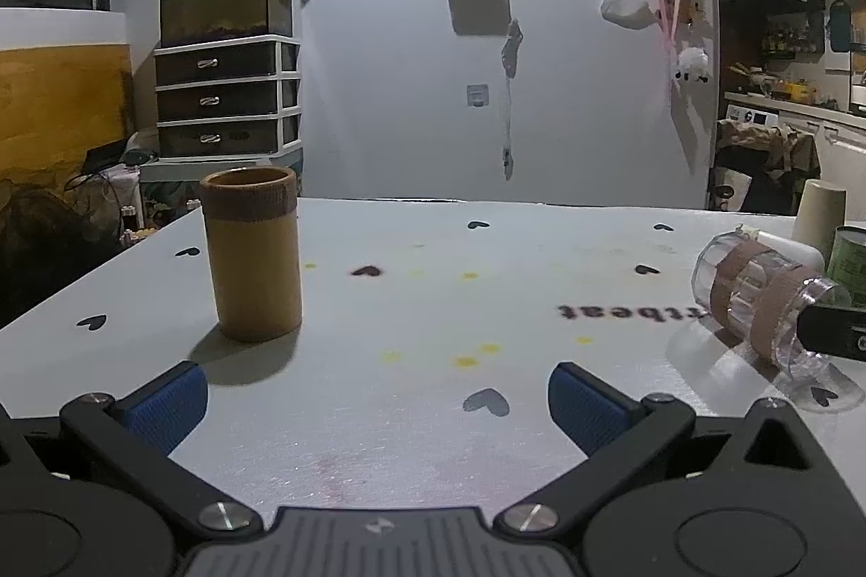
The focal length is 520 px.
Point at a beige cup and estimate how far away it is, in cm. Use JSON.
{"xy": [249, 207], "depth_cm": 34.9}
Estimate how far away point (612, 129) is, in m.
1.222
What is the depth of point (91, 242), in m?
0.961
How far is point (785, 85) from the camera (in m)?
2.125
